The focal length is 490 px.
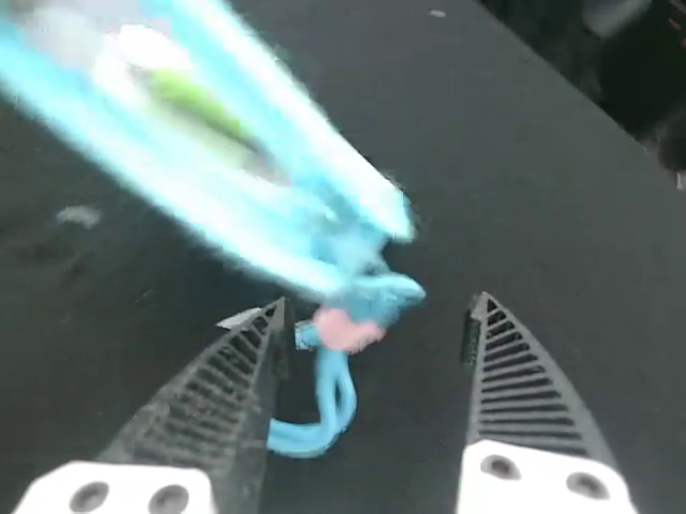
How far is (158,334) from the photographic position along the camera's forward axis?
0.730 ft

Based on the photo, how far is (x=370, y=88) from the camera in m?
0.336

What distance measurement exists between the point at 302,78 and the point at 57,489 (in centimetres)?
29.4

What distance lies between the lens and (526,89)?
14.92 inches

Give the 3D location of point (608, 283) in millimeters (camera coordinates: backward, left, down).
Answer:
(-308, -170, 19)

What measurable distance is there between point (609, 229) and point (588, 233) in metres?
0.018

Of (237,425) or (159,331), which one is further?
(159,331)

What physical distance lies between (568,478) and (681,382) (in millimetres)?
271

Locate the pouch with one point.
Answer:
(236, 203)

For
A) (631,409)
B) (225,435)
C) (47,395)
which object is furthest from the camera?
(631,409)

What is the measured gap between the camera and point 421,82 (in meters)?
0.352

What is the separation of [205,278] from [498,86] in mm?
269

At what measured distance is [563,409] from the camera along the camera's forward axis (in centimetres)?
9.2

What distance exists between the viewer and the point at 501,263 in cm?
29.4

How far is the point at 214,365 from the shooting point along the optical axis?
0.107 meters

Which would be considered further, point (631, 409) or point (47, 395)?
point (631, 409)

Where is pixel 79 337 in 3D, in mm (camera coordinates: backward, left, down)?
(-213, 112, 37)

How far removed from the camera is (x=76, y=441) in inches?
7.68
